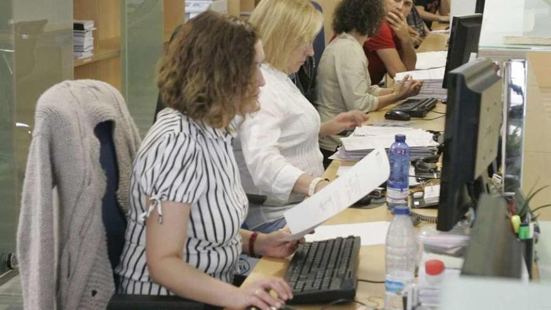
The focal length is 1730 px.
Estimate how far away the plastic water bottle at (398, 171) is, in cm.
513.3
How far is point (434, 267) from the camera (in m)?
3.002
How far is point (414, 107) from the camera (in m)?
8.480
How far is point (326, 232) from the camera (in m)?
4.672
